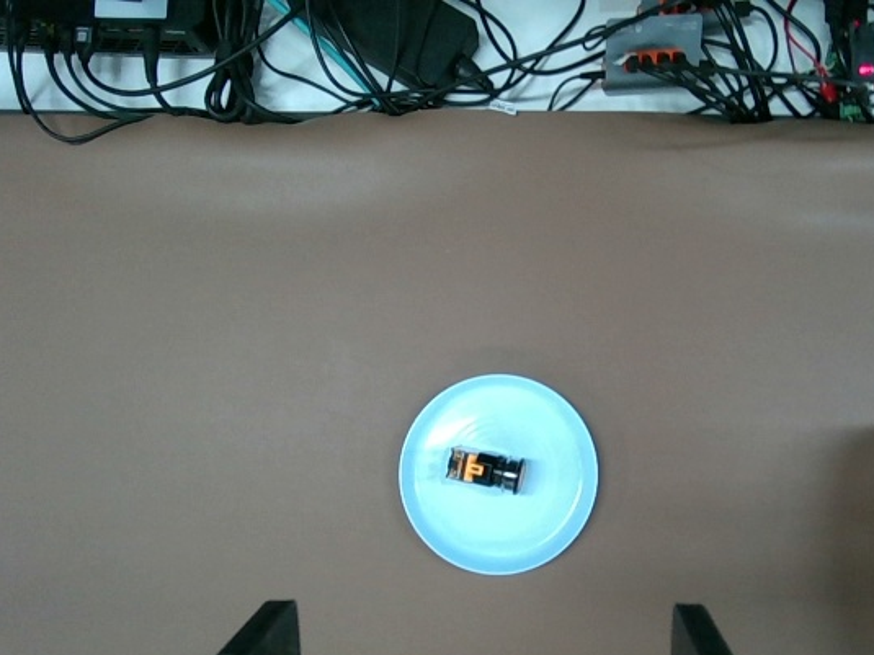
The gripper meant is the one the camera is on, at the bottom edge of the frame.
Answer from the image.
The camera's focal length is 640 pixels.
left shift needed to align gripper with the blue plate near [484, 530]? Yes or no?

yes

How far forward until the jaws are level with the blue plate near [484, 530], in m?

0.430

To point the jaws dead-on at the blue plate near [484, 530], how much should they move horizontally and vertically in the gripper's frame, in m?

left: 0.029; down: 0.100

